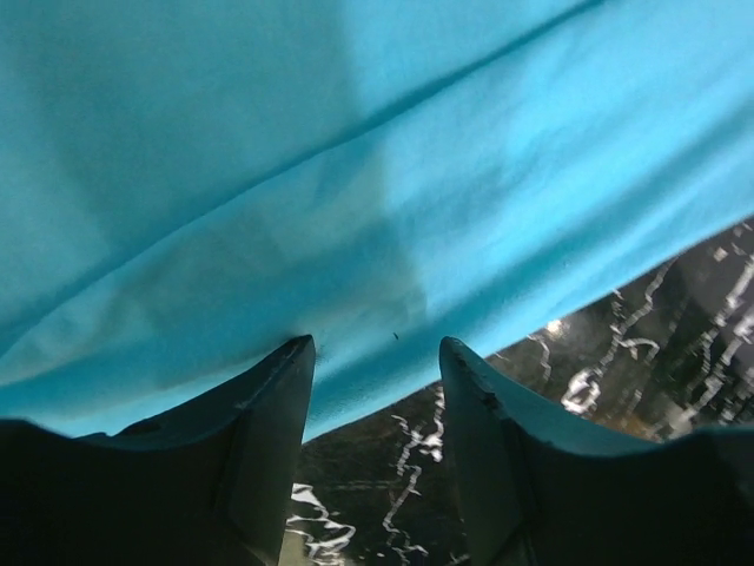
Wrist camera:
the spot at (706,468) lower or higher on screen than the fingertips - Lower.
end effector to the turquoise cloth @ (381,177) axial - 1.9 cm.
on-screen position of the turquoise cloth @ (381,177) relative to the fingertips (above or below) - Above.
